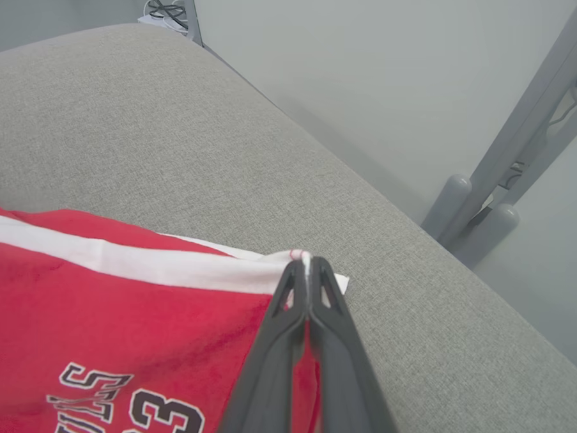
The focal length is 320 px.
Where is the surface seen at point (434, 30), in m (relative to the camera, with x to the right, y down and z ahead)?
(0.172, -0.220, 0.357)

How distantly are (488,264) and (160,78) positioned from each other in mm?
513

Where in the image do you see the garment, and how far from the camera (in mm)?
(53, 304), 169 mm

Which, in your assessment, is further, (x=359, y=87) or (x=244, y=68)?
(x=244, y=68)

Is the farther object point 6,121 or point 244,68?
point 244,68

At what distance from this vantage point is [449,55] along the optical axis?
35.7cm

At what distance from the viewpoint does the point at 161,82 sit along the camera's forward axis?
14.65 inches

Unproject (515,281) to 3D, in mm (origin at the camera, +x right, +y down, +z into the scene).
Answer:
(320, 92, 424)

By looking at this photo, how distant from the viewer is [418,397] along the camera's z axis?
0.623 ft

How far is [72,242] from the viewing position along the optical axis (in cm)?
18.5

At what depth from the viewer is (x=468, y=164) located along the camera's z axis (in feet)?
1.341

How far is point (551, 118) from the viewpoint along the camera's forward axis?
0.307m

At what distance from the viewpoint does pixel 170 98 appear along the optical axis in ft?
1.157

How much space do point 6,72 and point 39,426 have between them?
0.404 m

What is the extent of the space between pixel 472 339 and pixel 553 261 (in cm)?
25.9

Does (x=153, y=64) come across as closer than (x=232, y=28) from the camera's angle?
Yes

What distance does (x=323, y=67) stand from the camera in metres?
0.542

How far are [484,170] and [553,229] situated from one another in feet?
0.345
